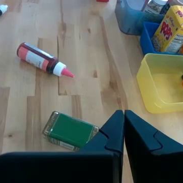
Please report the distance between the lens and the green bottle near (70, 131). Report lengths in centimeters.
~26.1 cm.

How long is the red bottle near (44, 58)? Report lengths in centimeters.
~12.0 cm.

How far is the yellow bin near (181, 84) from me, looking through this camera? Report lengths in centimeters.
~44.6 cm.

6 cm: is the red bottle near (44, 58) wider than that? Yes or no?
No.

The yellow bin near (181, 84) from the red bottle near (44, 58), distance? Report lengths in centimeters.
~34.6 cm.

